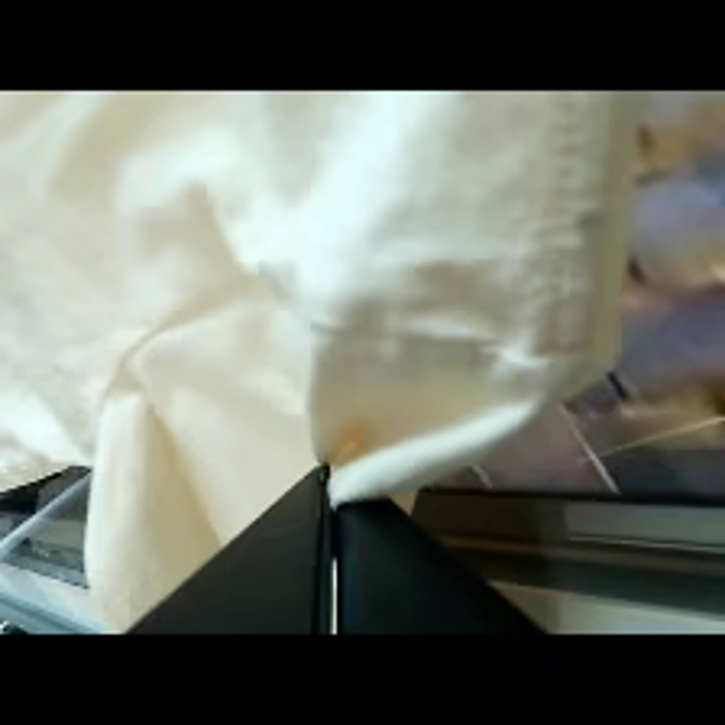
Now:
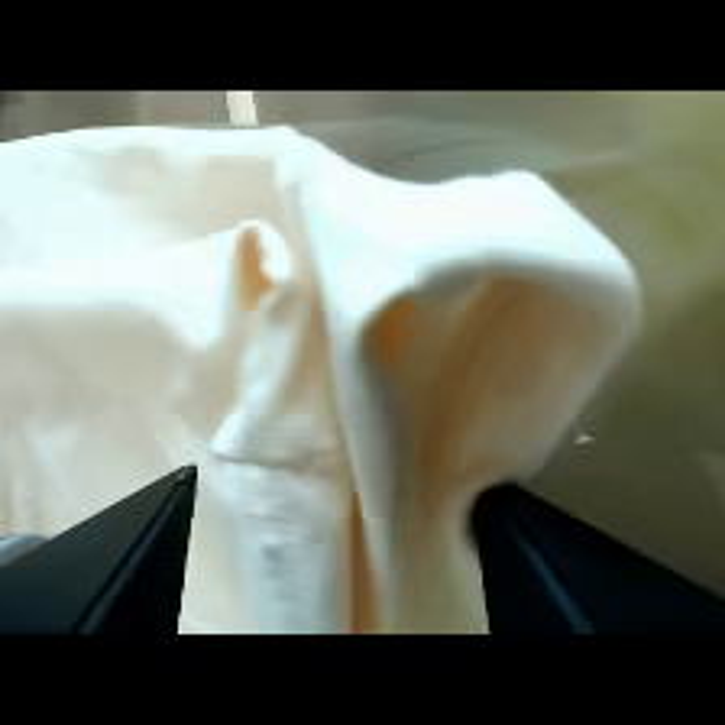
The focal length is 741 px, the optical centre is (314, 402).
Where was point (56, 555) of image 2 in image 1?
on the gripper
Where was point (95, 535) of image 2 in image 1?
on the gripper
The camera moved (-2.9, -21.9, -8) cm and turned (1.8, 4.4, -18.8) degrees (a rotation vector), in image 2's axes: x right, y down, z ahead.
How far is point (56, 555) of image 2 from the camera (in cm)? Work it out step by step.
In image 1: it moves with the camera, so can't triangulate
Depth ≈ 11.9 cm
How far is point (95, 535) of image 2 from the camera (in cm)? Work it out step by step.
In image 1: it moves with the camera, so can't triangulate
Depth ≈ 12.7 cm
